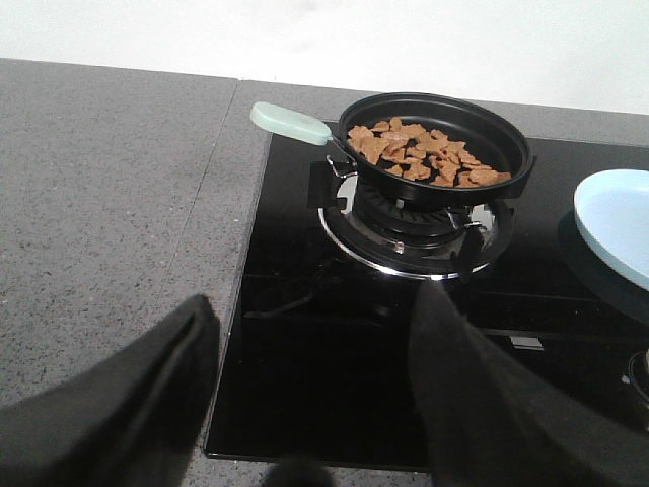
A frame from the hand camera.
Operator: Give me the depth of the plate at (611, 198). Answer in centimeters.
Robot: 51.2 centimeters
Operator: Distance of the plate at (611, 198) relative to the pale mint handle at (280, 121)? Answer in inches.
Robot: 14.2 inches
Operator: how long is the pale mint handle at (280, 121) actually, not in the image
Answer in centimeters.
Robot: 6.4 centimeters
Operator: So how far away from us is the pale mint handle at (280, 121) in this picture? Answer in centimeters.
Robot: 36.6 centimeters
